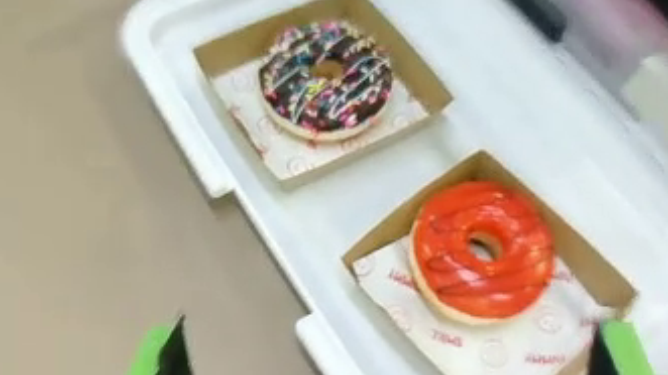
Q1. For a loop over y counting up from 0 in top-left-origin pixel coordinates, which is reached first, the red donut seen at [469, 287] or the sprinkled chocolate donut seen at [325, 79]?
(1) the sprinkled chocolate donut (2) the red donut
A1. (1) the sprinkled chocolate donut

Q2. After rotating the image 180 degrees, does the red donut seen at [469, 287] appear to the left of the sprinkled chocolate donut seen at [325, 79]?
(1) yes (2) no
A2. (1) yes

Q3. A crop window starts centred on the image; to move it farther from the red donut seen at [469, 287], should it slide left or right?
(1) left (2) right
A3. (1) left

